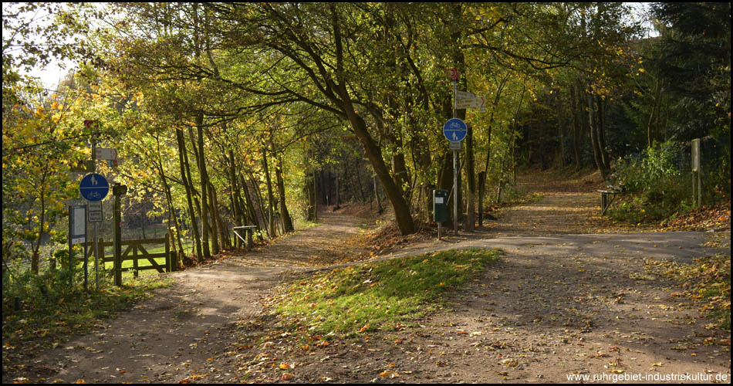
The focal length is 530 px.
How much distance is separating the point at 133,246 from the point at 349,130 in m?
8.80

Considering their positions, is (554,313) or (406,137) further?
(406,137)

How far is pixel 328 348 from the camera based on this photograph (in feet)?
21.8

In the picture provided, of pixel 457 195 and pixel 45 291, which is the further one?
pixel 457 195

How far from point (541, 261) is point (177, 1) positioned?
27.0 feet

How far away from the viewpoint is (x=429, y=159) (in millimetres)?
17828

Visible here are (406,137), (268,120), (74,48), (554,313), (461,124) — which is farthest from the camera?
(268,120)

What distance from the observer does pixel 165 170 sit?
28.7 meters

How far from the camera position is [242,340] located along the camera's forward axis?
789 centimetres

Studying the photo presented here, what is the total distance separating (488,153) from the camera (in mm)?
23234

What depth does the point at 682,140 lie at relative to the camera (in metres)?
21.9

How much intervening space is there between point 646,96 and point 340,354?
32523mm

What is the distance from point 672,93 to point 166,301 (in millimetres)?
19607

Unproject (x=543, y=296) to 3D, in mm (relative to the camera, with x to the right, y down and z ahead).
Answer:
(2614, 1521, 7871)

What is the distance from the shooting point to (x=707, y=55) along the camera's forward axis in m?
17.3

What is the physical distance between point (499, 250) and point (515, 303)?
3443 millimetres

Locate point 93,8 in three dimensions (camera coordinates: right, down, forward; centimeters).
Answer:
(-548, -370, 1071)

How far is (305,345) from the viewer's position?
6.96 metres

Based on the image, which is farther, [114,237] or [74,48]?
[114,237]

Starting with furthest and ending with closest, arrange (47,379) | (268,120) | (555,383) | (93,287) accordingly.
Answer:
1. (268,120)
2. (93,287)
3. (47,379)
4. (555,383)

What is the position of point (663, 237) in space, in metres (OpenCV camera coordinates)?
(6.21, 0.93, 11.12)

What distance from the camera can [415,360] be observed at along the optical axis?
5730 mm

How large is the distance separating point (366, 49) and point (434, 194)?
4.69m
